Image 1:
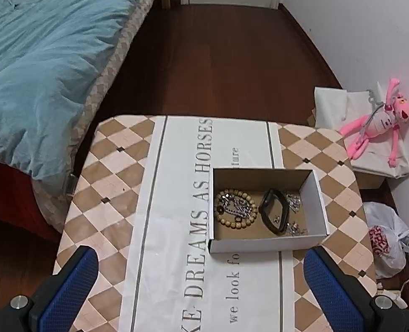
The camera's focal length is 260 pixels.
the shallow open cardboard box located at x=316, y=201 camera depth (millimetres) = 391
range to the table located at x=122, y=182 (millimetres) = 469
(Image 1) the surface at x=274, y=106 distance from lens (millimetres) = 1274
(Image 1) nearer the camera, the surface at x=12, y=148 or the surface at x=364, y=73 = surface at x=12, y=148
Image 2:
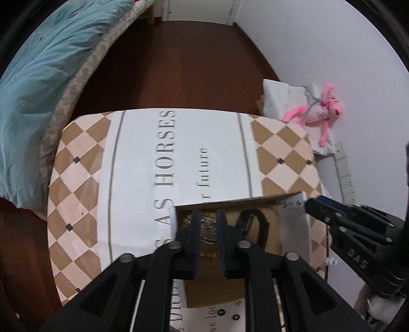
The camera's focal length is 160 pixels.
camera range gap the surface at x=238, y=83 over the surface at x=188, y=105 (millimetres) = 136
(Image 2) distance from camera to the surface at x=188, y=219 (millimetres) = 214
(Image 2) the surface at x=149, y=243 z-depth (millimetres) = 202
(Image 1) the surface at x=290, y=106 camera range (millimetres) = 1281
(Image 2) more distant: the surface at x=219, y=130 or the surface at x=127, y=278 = surface at x=219, y=130
